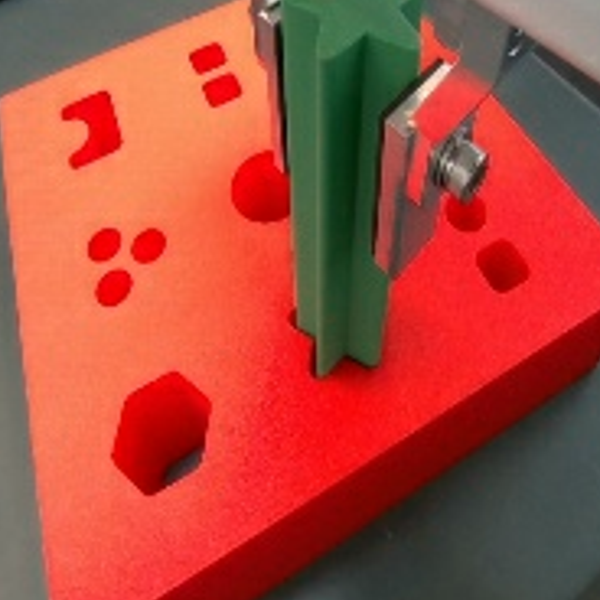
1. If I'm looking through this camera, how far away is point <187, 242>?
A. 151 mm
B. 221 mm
B
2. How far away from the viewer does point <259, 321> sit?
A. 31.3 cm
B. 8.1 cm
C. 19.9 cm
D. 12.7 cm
C
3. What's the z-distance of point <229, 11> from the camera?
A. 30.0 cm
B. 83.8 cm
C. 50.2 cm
A
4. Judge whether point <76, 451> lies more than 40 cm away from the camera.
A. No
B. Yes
A
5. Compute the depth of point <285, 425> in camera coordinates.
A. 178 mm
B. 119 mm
A
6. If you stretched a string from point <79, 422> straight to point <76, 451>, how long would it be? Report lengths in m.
0.008 m
